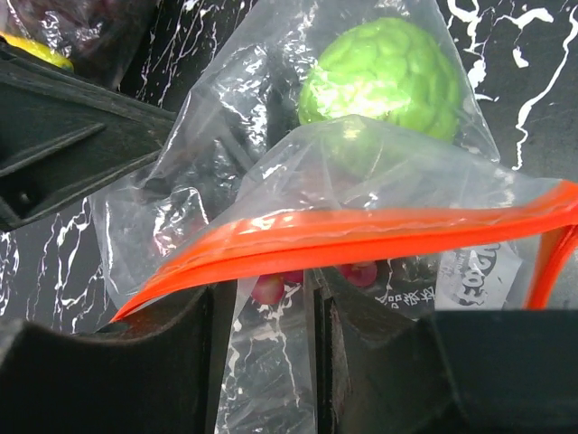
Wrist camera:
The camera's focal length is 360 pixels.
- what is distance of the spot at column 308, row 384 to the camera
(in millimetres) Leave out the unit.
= 215
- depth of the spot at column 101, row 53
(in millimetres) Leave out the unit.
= 277
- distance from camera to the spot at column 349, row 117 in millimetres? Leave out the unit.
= 140
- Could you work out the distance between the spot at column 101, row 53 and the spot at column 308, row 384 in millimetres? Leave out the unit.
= 287
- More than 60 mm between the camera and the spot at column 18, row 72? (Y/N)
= Y.
